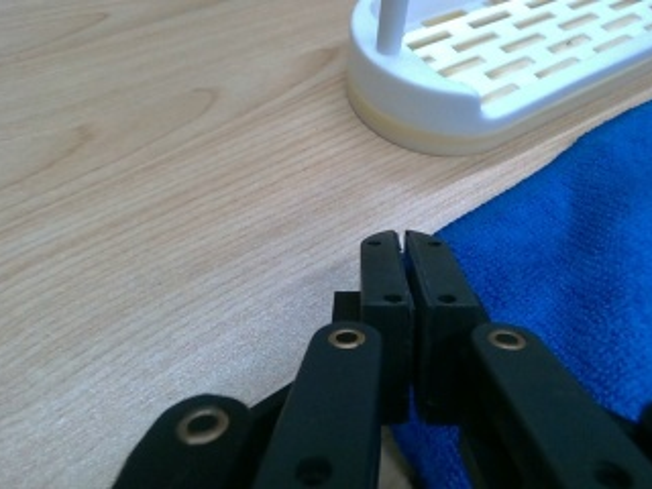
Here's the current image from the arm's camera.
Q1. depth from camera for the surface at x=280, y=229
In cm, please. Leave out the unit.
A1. 12.8

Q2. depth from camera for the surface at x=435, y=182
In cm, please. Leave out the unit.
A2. 13.9

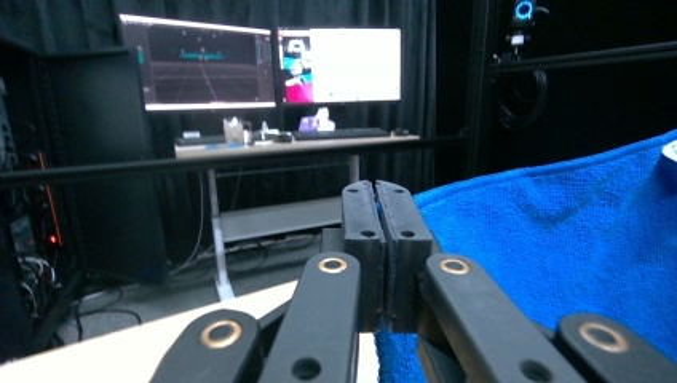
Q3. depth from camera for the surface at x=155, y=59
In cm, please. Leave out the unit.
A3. 136.2

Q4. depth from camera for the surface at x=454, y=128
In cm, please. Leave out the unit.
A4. 148.1

